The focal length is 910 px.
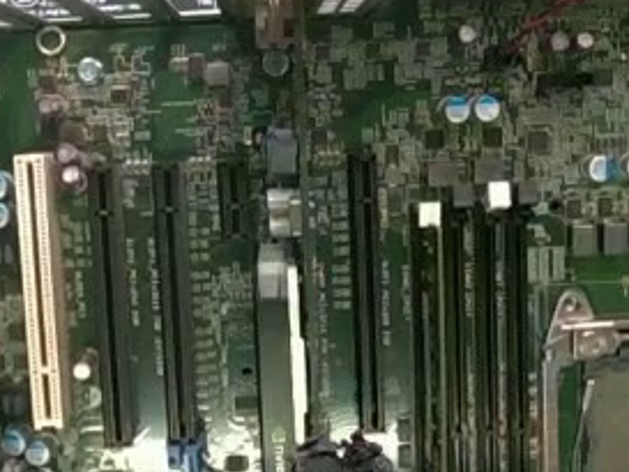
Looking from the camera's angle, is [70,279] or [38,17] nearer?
[38,17]

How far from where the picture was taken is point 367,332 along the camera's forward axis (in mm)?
296

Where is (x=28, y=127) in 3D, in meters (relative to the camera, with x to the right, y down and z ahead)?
(-0.090, -0.034, 0.283)

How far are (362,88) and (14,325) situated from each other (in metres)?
0.135

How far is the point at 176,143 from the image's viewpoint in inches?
11.28

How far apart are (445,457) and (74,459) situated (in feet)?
0.399

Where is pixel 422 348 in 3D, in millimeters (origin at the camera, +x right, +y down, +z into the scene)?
(35, 37, 298)

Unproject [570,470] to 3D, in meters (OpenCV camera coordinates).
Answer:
(0.085, 0.078, 0.305)

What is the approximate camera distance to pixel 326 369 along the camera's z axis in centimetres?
29.7

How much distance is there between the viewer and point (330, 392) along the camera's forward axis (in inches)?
11.75

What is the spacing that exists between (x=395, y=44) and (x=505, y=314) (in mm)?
94

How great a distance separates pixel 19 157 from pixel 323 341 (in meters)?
0.111

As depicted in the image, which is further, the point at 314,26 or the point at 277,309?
the point at 314,26

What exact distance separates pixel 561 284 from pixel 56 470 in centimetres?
17.6

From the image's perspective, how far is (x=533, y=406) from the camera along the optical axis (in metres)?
0.302

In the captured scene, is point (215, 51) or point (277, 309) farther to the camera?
point (215, 51)

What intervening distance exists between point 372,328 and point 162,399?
7.2 cm

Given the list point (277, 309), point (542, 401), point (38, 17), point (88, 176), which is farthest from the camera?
point (542, 401)

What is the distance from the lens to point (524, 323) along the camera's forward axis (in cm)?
29.8

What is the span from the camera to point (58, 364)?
282mm

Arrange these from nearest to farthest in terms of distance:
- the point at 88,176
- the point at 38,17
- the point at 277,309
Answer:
the point at 277,309 < the point at 38,17 < the point at 88,176

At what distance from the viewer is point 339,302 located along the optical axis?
0.967ft

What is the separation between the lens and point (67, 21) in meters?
0.274
